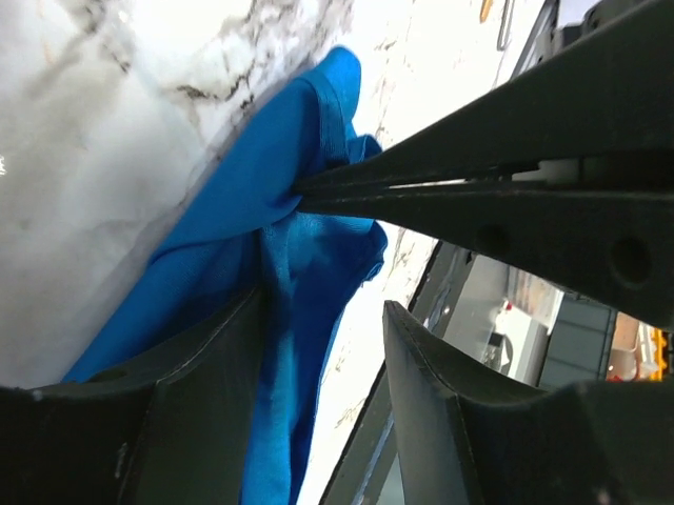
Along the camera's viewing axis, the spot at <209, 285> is 12.8 cm out.
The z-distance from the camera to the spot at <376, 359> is 29.5 cm.
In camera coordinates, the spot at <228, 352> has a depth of 9.9 cm.
